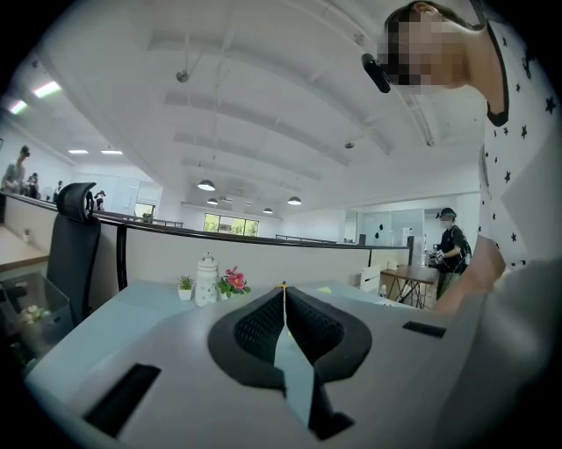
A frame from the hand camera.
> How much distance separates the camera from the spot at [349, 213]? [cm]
547.0 cm
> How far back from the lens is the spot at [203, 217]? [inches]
223.6 in
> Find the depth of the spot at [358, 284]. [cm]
105.8 cm
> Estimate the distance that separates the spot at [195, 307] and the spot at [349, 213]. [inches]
241.0 in
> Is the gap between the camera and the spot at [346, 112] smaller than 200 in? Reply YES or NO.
YES
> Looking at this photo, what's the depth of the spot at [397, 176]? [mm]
2922 mm
